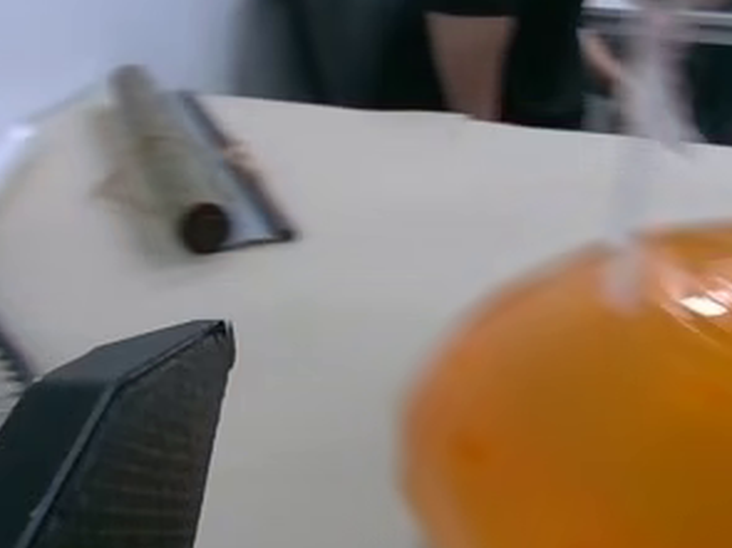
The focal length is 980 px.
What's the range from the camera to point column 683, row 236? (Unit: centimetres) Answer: Approximately 18.1 centimetres.
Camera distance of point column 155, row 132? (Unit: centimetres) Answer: Approximately 76.0 centimetres.
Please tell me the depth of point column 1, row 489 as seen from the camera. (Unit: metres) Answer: Approximately 0.068 metres.
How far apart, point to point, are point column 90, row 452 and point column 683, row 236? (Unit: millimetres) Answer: Approximately 136 millimetres.
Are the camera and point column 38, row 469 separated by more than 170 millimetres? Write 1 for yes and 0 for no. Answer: 0
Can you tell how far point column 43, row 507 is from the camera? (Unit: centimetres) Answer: Approximately 6.6 centimetres.
